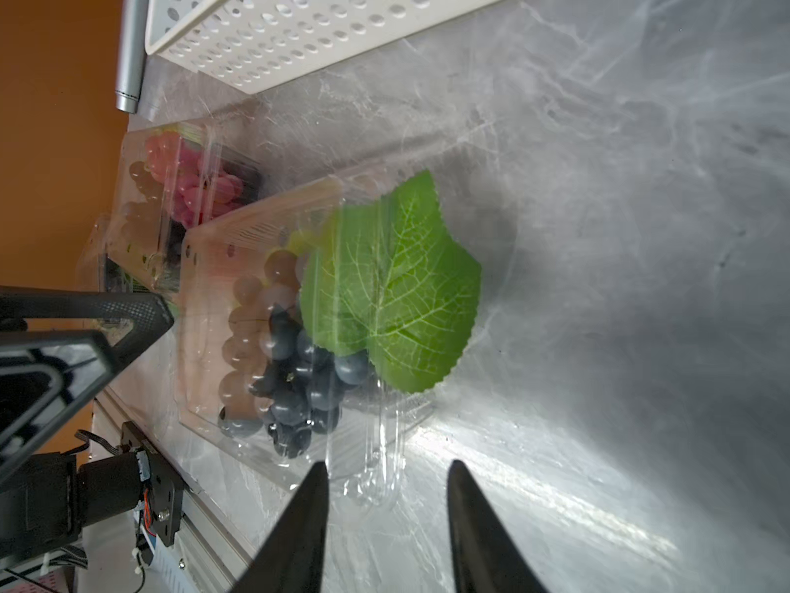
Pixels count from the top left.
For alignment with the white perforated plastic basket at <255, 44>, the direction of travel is left.
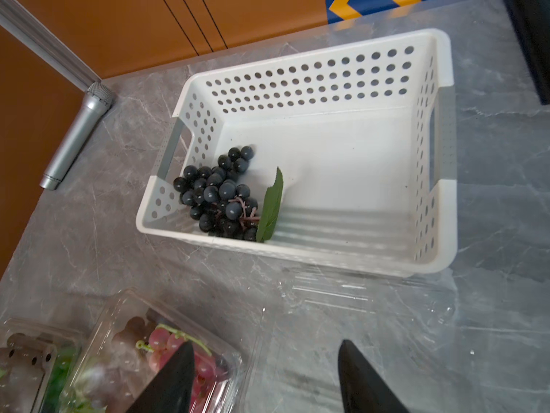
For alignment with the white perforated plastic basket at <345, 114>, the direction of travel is right.
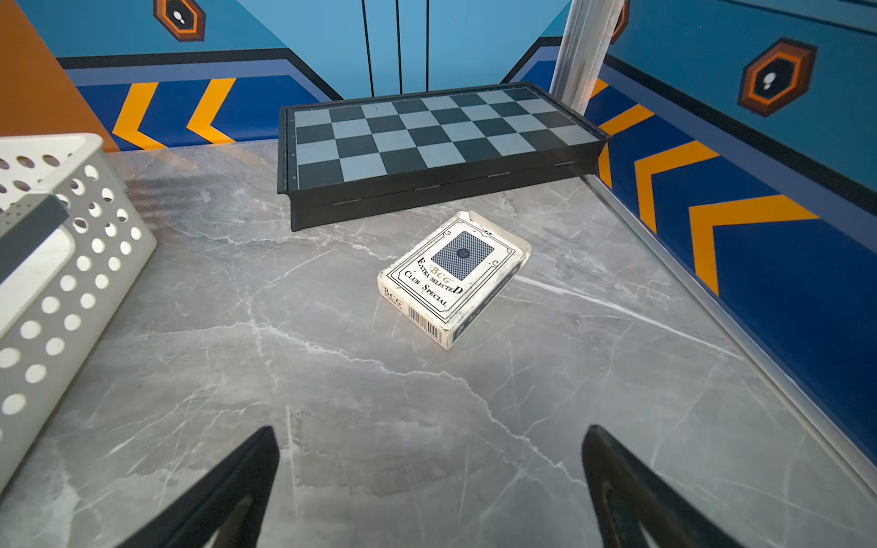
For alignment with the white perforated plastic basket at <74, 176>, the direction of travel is left.
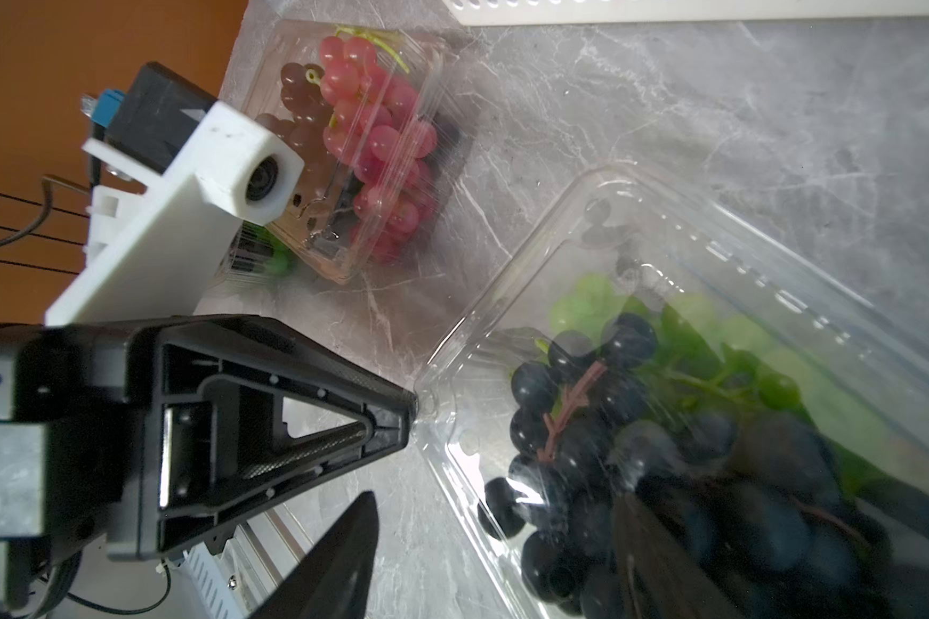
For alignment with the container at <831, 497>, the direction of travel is right.
